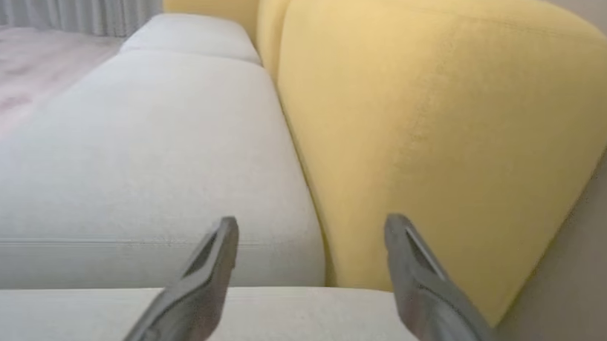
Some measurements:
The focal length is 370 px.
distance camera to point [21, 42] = 103.0 inches
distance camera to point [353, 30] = 24.2 inches
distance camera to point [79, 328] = 11.8 inches
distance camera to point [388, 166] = 18.0 inches
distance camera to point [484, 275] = 20.2 inches
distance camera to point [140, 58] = 45.9 inches
